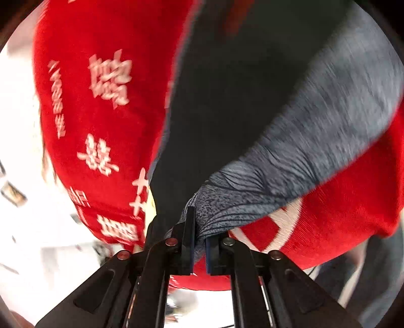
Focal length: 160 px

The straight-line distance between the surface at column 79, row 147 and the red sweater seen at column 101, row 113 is 21.1 cm.
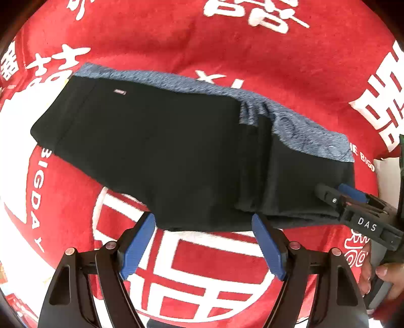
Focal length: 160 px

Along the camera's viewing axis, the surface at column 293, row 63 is 19.7 cm out.
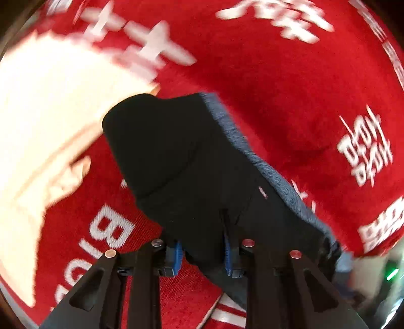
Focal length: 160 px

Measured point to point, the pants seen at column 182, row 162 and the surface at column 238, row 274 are 9.8 cm apart.
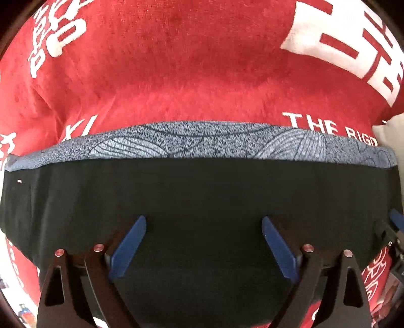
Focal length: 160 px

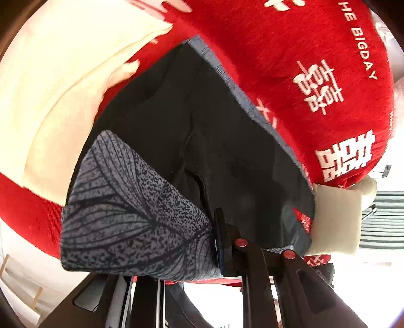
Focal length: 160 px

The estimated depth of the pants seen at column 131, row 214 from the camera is 5.6 cm.
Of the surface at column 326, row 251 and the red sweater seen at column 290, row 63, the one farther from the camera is the surface at column 326, row 251.
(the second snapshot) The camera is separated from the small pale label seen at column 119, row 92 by 20.0 cm.
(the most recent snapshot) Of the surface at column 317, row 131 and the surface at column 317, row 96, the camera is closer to the surface at column 317, row 96.
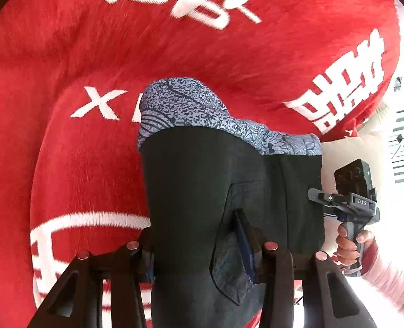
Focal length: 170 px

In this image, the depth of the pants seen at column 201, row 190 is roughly 9.2 cm.
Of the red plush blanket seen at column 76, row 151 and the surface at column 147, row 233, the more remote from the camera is the red plush blanket seen at column 76, row 151.
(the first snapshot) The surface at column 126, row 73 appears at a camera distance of 35.2 cm.
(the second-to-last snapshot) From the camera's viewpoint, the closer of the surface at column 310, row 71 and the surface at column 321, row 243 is the surface at column 310, row 71.
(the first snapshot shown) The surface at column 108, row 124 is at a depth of 47.9 cm.
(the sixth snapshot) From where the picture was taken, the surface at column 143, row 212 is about 17.4 cm away.
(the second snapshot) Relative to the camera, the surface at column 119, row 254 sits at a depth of 6.4 cm.
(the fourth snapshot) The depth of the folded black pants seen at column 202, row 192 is 12.7 cm.
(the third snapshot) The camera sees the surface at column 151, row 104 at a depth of 13.0 cm.
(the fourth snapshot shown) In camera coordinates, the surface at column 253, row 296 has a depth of 9.7 cm.
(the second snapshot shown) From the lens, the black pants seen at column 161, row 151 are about 19.2 cm away.
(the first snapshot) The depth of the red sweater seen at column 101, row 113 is 43.9 cm.
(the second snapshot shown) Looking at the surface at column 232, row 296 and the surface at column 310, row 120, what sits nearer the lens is the surface at column 232, row 296.
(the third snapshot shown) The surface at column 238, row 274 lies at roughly 6.6 cm from the camera.
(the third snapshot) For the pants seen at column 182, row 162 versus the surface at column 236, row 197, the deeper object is the surface at column 236, row 197.
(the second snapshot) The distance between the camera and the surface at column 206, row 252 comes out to 16.9 cm.
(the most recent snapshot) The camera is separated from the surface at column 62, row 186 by 14.2 cm.
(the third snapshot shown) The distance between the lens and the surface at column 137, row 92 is 16.8 cm.
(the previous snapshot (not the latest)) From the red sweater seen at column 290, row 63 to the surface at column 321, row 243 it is 80.8 cm.
